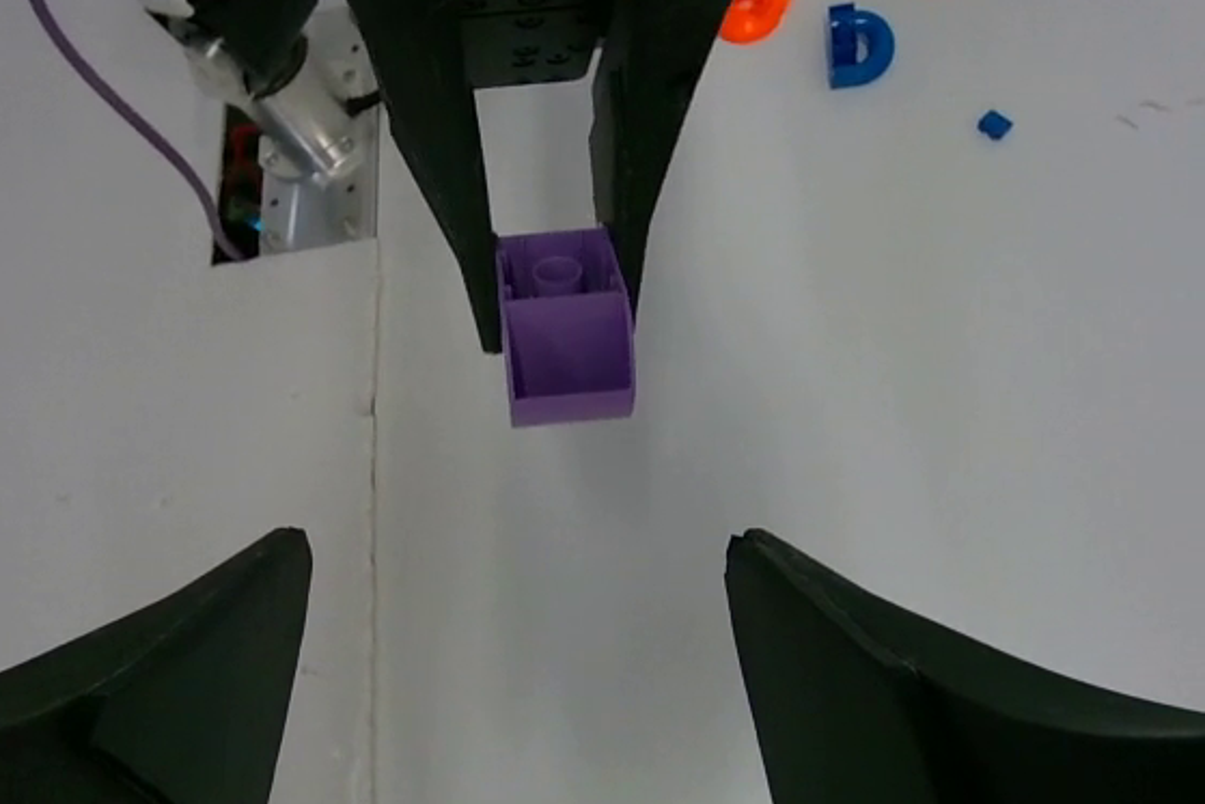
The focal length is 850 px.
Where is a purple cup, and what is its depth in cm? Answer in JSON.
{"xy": [570, 345], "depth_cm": 21.7}
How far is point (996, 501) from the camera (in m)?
0.448
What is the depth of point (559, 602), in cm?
49.1
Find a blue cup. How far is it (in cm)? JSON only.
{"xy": [859, 44], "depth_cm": 53.0}
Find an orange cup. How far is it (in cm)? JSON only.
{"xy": [759, 11], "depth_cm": 55.3}
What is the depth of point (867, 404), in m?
0.478
